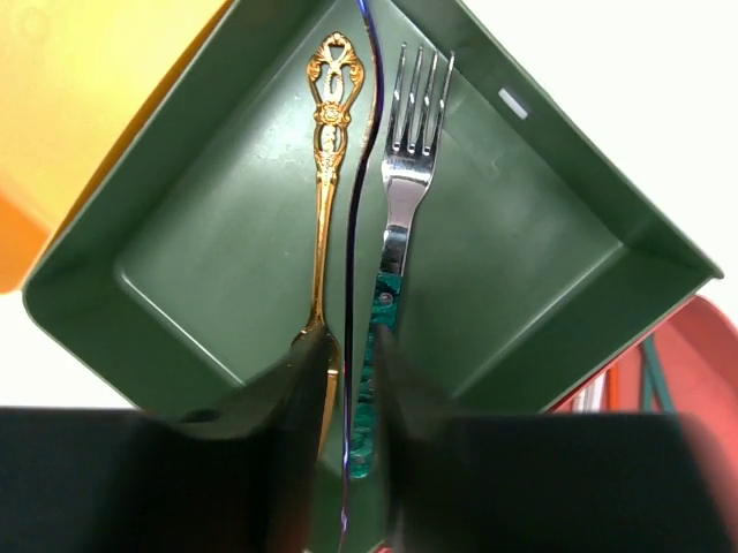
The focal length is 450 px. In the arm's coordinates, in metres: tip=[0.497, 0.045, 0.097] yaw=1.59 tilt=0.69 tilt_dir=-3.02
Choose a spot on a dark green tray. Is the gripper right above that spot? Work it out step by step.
Dark green tray: at (173, 287)
Spot straight below the gripper: (370, 284)
Offset right in the image ≈ -0.104 m
Offset up in the image ≈ -0.004 m
Image right, in the arm's axes = (cos(yaw), sin(yaw)) = (cos(1.59), sin(1.59)) = (-0.019, 1.000)
Image up, in the arm's axes = (-sin(yaw), cos(yaw)) = (-1.000, -0.019)
Move = offset right × image right + offset up × image up = -0.104 × (-0.019, 1.000) + (-0.004) × (-1.000, -0.019) = (0.006, -0.104) m
Goal = tip + move = (0.497, 0.045) + (0.006, -0.104) = (0.503, -0.059) m
Length of the move = √(0.006² + (-0.104)²) = 0.104 m
Lined up (within 0.02 m)? 0.104 ≥ 0.02, so no
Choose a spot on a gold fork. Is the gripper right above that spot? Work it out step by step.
Gold fork: at (331, 115)
Spot straight below the gripper: (370, 284)
Offset right in the image ≈ -0.018 m
Offset up in the image ≈ 0.080 m
Image right, in the arm's axes = (cos(yaw), sin(yaw)) = (cos(1.59), sin(1.59)) = (-0.019, 1.000)
Image up, in the arm's axes = (-sin(yaw), cos(yaw)) = (-1.000, -0.019)
Move = offset right × image right + offset up × image up = -0.018 × (-0.019, 1.000) + 0.080 × (-1.000, -0.019) = (-0.080, -0.020) m
Goal = tip + move = (0.497, 0.045) + (-0.080, -0.020) = (0.417, 0.025) m
Length of the move = √((-0.080)² + (-0.020)²) = 0.082 m
Lined up (within 0.02 m)? 0.082 ≥ 0.02, so no
